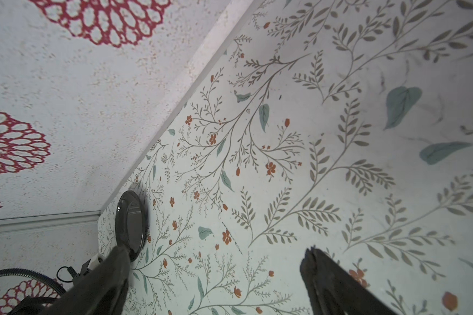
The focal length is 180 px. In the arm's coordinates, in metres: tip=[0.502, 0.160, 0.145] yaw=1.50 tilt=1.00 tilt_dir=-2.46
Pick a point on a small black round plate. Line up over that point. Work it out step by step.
Small black round plate: at (131, 219)
Going straight down, the gripper lands at: (309, 228)
Error right in the image: about -0.421 m
Error up in the image: about -0.025 m, after correcting for the viewing angle (in raw pixels, the point is above the landing spot)
Image right, in the arm's axes = (cos(yaw), sin(yaw)) = (cos(1.50), sin(1.50)) = (0.071, 0.997)
Image up, in the arm's axes = (-sin(yaw), cos(yaw)) = (-0.997, 0.071)
Move = error right * image right + error up * image up = -0.421 * (0.071, 0.997) + (-0.025) * (-0.997, 0.071) = (-0.005, -0.422) m
New position = tip + move = (0.502, 0.160) + (-0.005, -0.422) = (0.497, -0.262) m
Length of the move = sqrt((-0.005)^2 + (-0.422)^2) = 0.422 m
Lined up to begin with (within 0.02 m)? 0.422 >= 0.02, so no
